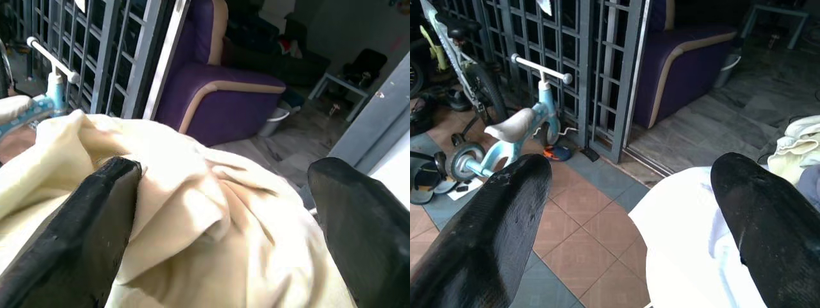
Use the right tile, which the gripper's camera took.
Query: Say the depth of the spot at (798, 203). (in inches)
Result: 2.5 in
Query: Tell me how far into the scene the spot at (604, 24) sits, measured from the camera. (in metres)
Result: 1.031 m
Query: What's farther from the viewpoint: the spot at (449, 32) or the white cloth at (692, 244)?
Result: the spot at (449, 32)
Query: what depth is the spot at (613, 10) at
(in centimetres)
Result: 98.3 cm
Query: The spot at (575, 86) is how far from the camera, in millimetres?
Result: 1222 mm
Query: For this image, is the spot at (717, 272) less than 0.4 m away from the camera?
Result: yes
